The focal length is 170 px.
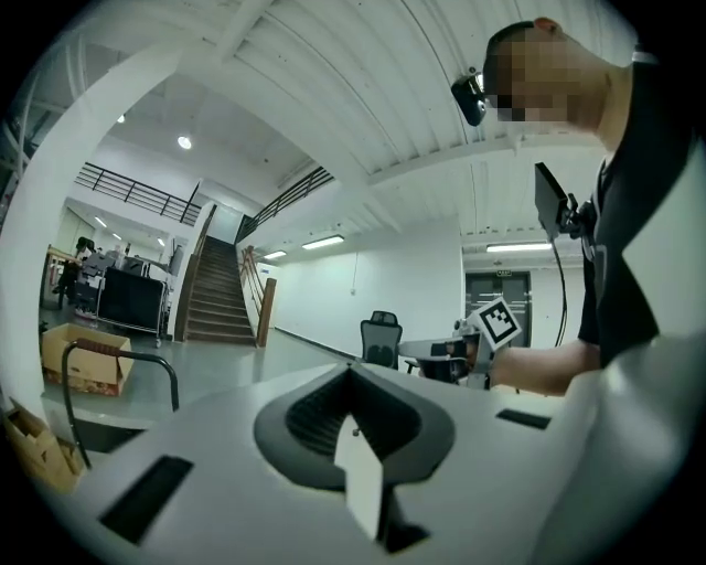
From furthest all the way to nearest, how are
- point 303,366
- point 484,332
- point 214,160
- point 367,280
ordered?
point 214,160, point 367,280, point 303,366, point 484,332

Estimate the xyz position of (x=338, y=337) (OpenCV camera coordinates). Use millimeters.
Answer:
(-254, 1095, 3292)

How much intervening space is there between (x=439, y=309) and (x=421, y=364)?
2.32 metres

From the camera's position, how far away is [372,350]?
1.78 m

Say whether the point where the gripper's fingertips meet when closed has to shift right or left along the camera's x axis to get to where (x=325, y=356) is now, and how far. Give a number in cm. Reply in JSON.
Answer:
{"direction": "left", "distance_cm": 46.7}

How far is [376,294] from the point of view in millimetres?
2973

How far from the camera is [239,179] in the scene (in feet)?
16.45

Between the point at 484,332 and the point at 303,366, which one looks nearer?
the point at 484,332

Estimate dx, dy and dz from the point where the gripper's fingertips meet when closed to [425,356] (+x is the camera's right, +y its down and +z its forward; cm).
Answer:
(11.2, 6.6, 13.4)

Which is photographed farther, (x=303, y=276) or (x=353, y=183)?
(x=303, y=276)

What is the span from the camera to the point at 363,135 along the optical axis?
1.38m

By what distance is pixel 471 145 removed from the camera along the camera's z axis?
114.5 cm

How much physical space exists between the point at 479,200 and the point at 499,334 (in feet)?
8.75

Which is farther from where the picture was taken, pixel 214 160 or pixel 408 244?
pixel 214 160

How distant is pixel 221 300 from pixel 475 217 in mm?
5094

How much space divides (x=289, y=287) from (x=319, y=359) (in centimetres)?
265.9

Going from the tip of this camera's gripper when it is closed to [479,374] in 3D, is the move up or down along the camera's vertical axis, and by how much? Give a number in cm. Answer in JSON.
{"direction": "down", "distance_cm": 8.5}

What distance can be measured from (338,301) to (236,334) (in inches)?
81.34

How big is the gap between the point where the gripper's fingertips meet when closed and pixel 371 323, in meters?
1.84

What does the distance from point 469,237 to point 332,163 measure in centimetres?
283.6

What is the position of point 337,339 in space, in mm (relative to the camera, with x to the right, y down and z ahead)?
(-276, 1142, 3291)

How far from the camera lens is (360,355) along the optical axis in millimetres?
2869

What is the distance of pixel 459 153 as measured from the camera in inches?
48.14

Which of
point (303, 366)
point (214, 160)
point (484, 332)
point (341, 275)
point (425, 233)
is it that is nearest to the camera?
point (484, 332)

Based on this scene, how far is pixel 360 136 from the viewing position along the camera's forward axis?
139.9cm

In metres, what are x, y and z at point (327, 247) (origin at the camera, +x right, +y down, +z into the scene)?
(-0.589, -0.890, 4.108)

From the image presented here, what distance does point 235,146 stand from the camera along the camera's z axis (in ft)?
12.27
